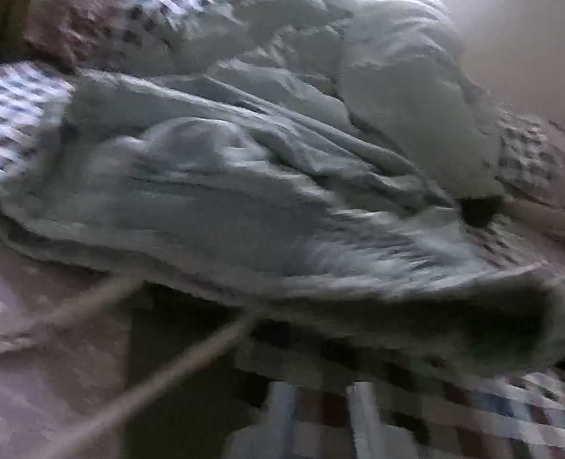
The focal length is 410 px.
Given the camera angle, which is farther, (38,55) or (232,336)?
(38,55)

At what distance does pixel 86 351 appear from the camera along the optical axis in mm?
202

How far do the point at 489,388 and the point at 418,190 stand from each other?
0.245 m

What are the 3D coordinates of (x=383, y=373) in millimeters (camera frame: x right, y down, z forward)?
(69, 99, 266)

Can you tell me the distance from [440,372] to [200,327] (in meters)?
0.186

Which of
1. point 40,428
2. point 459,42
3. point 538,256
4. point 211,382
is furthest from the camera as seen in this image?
point 538,256

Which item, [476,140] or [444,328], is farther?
[476,140]

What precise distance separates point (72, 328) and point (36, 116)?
0.410 metres

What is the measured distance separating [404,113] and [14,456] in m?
0.565

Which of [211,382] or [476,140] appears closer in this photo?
[211,382]

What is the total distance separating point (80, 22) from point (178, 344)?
0.769 meters

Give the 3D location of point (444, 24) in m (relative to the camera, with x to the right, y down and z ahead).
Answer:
(0.267, -0.366, 0.611)

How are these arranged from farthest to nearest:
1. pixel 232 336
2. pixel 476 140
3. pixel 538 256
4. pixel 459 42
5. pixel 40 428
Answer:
pixel 538 256, pixel 459 42, pixel 476 140, pixel 232 336, pixel 40 428

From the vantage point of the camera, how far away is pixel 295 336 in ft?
0.888

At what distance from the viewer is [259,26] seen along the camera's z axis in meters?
0.694

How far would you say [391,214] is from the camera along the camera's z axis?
437 mm

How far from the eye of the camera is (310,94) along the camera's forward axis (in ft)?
1.942

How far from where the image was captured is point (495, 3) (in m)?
1.102

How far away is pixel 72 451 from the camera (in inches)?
6.08

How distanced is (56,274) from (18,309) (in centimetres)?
4.1

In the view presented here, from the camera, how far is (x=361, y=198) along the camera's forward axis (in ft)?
1.445

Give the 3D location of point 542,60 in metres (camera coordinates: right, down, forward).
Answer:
(0.886, -0.638, 1.155)

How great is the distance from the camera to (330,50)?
2.183 ft
